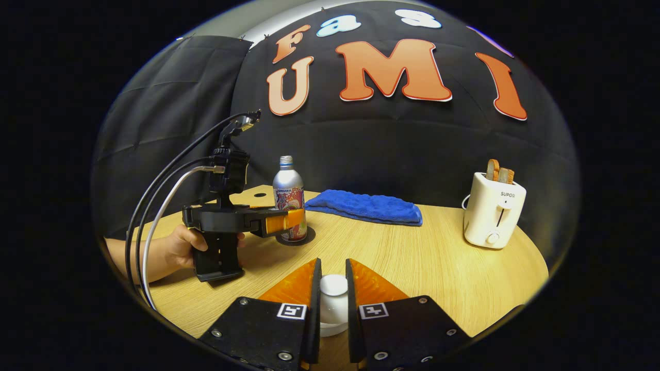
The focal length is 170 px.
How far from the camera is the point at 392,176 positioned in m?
0.533

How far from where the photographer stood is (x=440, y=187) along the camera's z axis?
0.456m

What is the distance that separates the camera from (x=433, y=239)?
12.42 inches

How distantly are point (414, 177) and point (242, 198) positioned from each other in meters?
0.698

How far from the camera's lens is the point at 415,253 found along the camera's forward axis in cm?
27.9

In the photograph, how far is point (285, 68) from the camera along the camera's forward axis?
58.4cm

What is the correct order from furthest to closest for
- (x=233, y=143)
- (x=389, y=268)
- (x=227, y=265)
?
(x=233, y=143)
(x=389, y=268)
(x=227, y=265)

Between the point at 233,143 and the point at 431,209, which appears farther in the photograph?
the point at 233,143

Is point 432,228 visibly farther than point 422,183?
No

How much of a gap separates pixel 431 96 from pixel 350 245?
0.524m

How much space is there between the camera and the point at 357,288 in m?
0.096

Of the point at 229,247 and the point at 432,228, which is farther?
the point at 432,228

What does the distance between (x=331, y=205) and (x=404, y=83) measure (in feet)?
1.675

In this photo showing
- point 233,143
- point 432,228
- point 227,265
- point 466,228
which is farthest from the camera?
point 233,143

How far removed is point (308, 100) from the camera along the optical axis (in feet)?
1.920

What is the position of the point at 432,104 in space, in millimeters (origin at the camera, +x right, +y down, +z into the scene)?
(305, -292, 366)

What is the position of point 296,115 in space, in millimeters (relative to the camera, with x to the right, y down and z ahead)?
(-151, -362, 637)

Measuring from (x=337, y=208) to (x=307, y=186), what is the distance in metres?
0.290

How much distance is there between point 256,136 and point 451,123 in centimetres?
91.9

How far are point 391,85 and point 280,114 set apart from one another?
51.2 cm

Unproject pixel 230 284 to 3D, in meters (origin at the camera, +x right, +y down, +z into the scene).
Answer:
(-0.172, 0.183, 0.195)

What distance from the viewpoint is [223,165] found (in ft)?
0.627

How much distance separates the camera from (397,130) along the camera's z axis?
1.526 feet
